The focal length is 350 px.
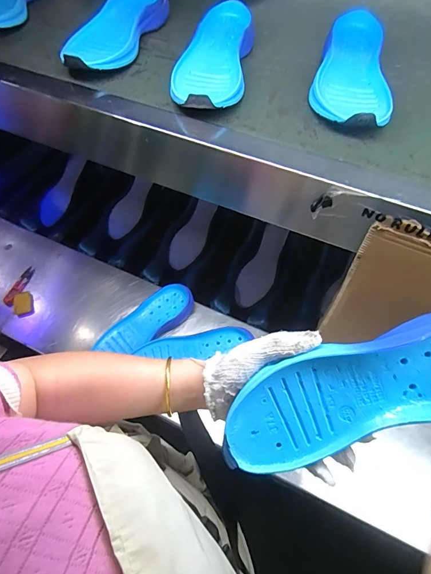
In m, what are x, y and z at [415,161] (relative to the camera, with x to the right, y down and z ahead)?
(0.230, -0.144, 0.401)

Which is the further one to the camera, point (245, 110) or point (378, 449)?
point (378, 449)

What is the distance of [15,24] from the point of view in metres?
0.58

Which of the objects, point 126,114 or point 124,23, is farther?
point 124,23

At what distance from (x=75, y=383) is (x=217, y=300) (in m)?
0.50

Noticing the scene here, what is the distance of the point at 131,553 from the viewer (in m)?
0.23

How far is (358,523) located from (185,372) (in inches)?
17.96

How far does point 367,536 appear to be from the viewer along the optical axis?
0.58 metres

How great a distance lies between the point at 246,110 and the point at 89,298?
55.1 cm

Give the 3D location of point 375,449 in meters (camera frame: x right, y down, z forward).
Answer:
(0.407, 0.413, 0.929)

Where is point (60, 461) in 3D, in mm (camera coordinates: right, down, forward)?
(-106, 119, 248)

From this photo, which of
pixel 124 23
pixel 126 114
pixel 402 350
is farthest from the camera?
pixel 124 23

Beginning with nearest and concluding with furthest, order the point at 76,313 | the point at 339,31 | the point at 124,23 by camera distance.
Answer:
the point at 339,31, the point at 124,23, the point at 76,313

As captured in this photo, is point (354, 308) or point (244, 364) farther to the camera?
point (354, 308)

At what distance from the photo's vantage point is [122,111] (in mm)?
445

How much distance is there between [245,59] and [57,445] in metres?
0.56

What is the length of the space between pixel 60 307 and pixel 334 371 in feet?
2.17

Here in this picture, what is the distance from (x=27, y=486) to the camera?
221 mm

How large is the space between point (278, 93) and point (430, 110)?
7.91 inches

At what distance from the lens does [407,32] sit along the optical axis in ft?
1.89

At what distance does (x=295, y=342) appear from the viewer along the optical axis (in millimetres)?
324

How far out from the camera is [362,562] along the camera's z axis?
22.98 inches

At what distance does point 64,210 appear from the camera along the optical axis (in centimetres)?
98.0
